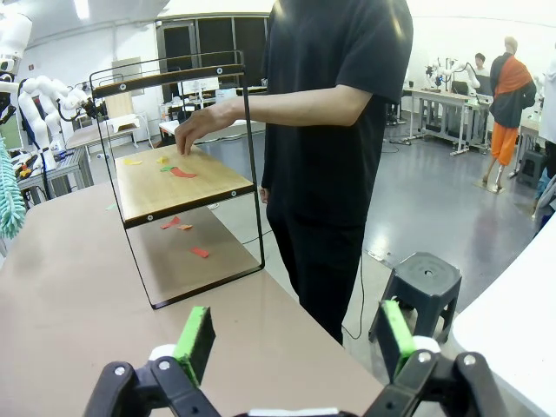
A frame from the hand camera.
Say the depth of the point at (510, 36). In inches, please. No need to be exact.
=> It's roughly 79in from the lens.
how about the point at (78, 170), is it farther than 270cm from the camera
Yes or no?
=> No.
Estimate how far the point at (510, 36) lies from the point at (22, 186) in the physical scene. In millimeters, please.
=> About 4316mm, straight-line.
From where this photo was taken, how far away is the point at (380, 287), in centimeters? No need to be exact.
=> The camera is 165cm from the point at (380, 287).
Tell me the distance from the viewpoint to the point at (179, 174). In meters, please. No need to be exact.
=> The depth is 0.56m.
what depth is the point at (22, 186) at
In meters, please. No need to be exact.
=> Depth: 1.68m.
